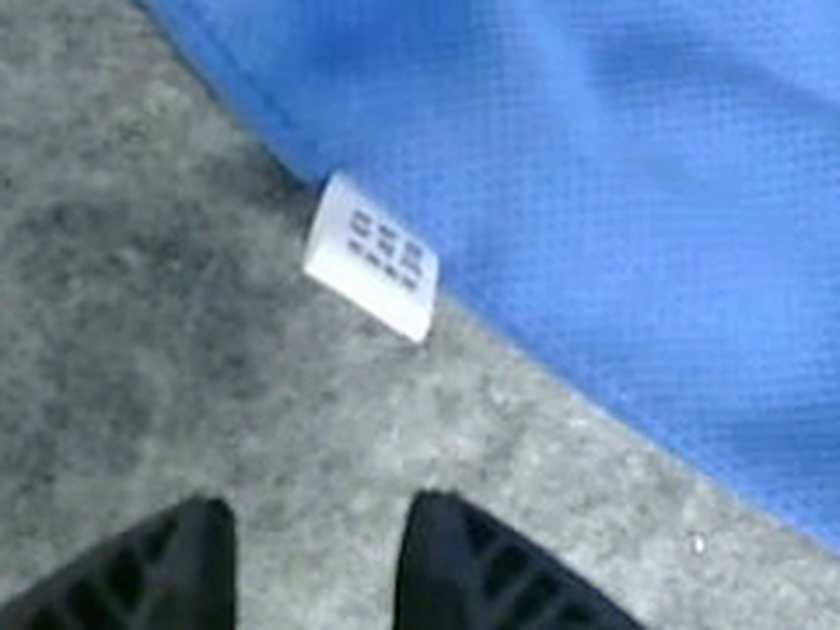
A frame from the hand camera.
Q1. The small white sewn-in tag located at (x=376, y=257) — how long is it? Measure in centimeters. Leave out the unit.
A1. 1.6

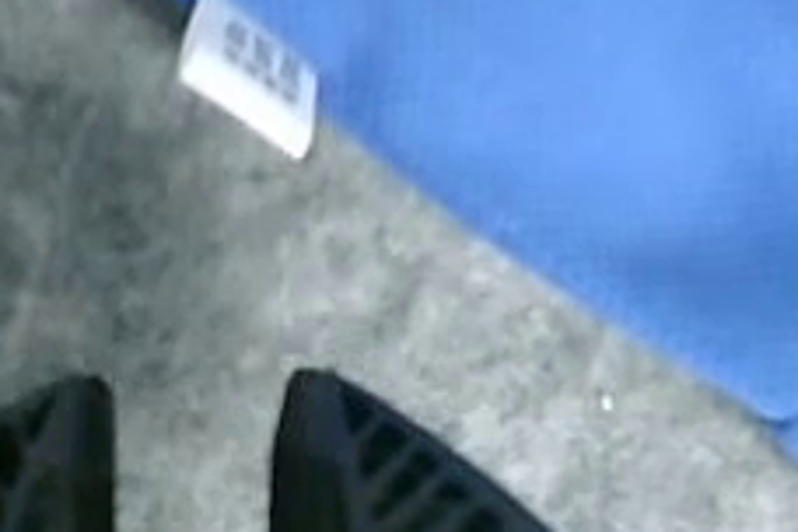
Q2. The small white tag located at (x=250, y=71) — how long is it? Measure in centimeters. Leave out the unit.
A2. 1.7

